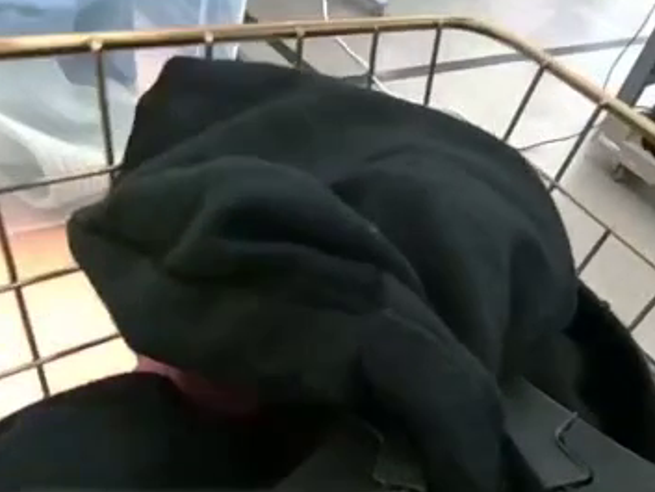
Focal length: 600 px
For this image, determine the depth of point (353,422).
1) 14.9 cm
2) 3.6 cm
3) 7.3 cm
3
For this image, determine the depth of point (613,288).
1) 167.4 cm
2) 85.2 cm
1
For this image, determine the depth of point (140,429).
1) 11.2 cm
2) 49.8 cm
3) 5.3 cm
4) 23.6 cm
1
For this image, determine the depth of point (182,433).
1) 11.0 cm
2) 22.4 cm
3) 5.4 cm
1
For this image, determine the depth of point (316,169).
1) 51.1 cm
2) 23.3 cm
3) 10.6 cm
3
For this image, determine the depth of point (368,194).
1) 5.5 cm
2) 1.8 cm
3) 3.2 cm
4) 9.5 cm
4
